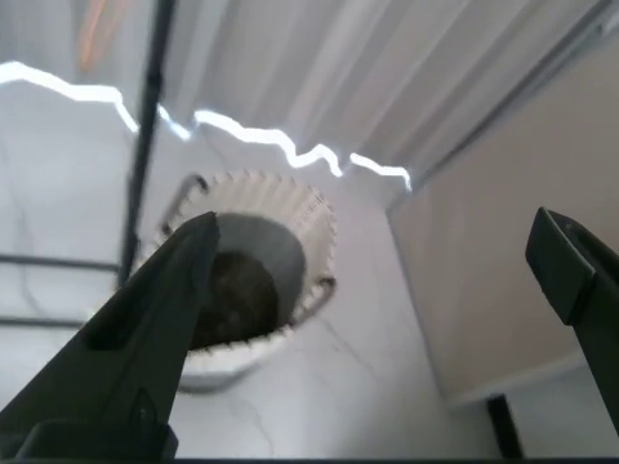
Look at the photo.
Find the distance between the surface at x=295, y=116 and the surface at x=614, y=208.
[a] 22 in
[b] 42 in
[b] 42 in
Find the distance between the surface at x=550, y=406 and the surface at x=412, y=370.
[a] 17 in
[b] 10 in
[a] 17 in
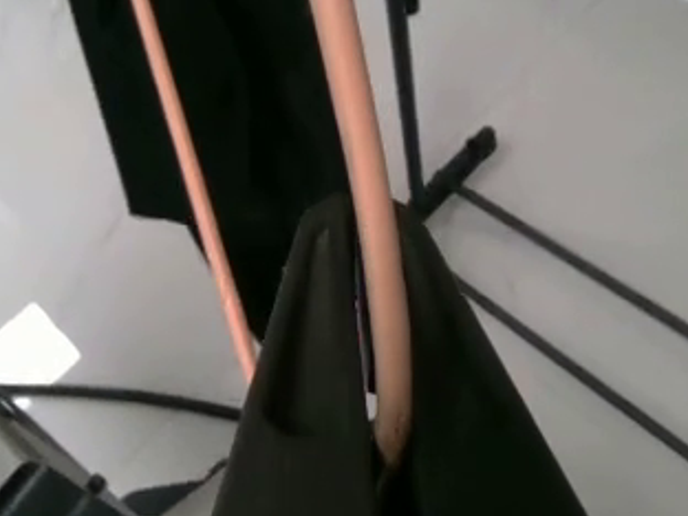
Find the distance between the surface at x=203, y=395 and the surface at x=488, y=245.
[a] 42 in
[b] 168 in
[c] 21 in
[d] 84 in
[c] 21 in
Find the distance between the surface at x=89, y=411 and the surface at x=651, y=173.
[a] 86 in
[b] 40 in
[b] 40 in
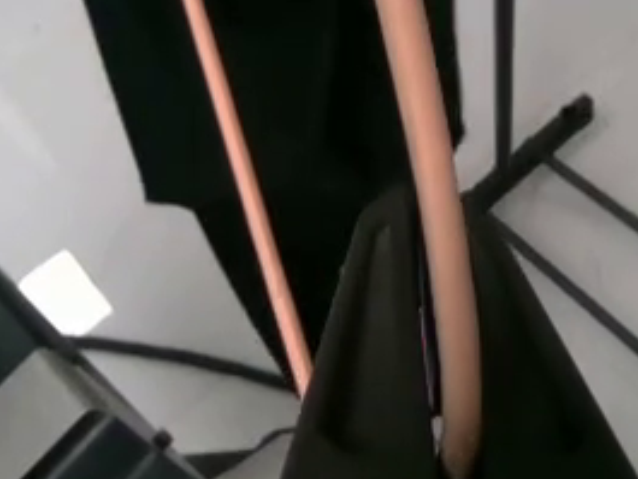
Find the distance between the surface at x=116, y=299 and the surface at x=6, y=258.
[a] 2 in
[b] 9 in
[c] 4 in
[d] 6 in
[b] 9 in
Find the distance between the surface at x=509, y=157 and the surface at x=46, y=338.
[a] 74 in
[b] 35 in
[c] 157 in
[b] 35 in
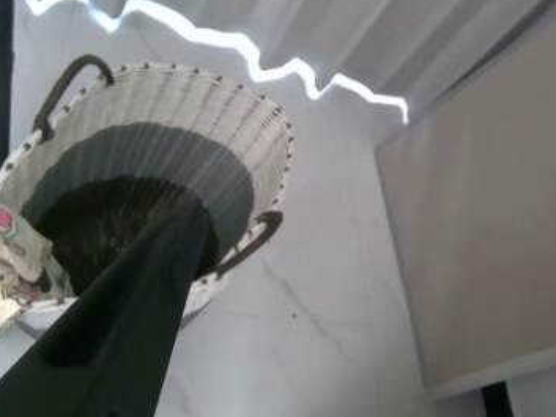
Find the distance between the surface at x=257, y=191 and the surface at x=254, y=266.
[a] 35 in
[b] 13 in
[c] 22 in
[d] 57 in
[b] 13 in
Find the distance between the surface at x=536, y=87 and the surface at x=386, y=353.
[a] 31 in
[b] 15 in
[c] 134 in
[d] 64 in
[a] 31 in
